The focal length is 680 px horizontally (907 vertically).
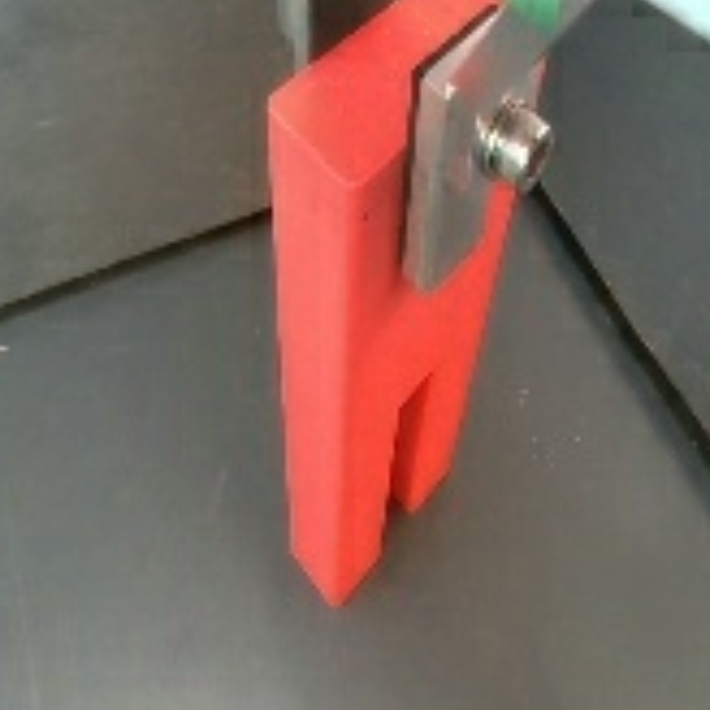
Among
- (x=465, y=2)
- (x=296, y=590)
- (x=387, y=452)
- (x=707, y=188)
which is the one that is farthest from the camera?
(x=707, y=188)

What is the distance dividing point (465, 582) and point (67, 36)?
22.5cm

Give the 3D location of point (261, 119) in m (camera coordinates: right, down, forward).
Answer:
(-0.042, -0.080, 0.303)

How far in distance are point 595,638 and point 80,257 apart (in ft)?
0.759

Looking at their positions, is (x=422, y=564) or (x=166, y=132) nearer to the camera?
(x=422, y=564)

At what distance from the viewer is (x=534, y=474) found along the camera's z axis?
0.860 ft

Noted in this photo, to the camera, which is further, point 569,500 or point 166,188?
point 166,188

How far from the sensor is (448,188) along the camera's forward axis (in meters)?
0.123

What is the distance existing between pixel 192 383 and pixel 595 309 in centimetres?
17.5

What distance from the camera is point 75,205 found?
28.3 centimetres

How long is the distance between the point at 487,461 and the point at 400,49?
15.6cm

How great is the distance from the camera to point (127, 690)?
0.221 metres

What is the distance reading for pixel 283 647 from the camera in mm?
230

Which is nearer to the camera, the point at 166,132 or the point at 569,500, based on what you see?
the point at 569,500

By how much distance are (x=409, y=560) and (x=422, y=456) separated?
0.102ft

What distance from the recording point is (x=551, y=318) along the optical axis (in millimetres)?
296

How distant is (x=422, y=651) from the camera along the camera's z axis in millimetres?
230

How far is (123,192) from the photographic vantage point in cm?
28.8

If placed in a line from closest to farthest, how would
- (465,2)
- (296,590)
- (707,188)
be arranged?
1. (465,2)
2. (296,590)
3. (707,188)

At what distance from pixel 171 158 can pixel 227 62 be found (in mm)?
40

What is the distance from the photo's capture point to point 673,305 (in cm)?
27.5

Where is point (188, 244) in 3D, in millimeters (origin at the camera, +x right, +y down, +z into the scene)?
(-76, -38, 308)

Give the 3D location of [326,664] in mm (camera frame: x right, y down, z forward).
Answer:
(-9, 77, 227)
